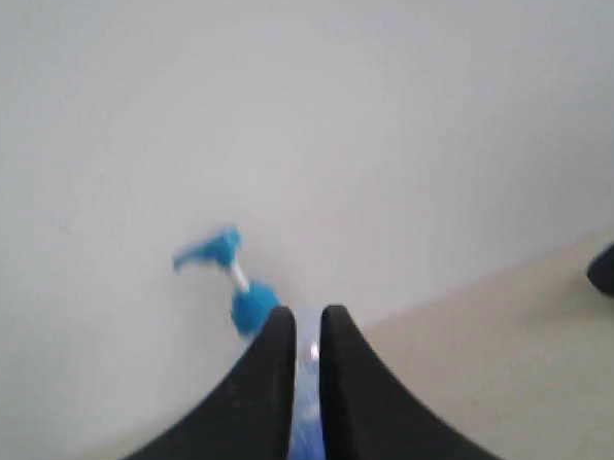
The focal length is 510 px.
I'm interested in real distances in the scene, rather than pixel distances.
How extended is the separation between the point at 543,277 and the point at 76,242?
22.12 inches

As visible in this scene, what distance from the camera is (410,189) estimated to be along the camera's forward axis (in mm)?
637

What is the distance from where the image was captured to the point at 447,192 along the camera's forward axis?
0.637 meters

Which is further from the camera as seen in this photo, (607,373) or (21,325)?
(21,325)

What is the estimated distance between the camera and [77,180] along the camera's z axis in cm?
58.2

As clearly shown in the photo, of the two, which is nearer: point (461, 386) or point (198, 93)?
point (461, 386)

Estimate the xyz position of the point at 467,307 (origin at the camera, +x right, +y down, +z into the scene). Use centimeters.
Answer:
(20.5, 9.9, 65.6)

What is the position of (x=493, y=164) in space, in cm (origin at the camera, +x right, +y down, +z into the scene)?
(22.8, -8.1, 61.7)

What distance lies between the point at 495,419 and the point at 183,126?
0.532 meters

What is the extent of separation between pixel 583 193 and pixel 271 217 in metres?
0.383

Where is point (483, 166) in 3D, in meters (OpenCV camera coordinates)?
(0.217, -0.078, 0.619)

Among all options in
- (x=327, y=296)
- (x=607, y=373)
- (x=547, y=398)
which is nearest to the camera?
(x=547, y=398)

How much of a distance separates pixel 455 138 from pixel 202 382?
0.490 meters

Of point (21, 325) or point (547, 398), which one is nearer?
point (547, 398)

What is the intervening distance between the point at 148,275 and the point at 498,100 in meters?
0.463

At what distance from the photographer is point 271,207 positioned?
0.620 meters

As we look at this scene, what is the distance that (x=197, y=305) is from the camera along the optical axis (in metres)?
0.652

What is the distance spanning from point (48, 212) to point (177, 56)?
0.774 ft

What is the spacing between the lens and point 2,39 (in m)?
0.533

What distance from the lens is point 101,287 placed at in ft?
2.053

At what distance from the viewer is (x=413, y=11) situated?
0.551m

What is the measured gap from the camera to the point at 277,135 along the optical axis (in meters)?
0.587

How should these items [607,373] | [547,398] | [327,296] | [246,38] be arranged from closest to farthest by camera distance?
[547,398]
[607,373]
[246,38]
[327,296]
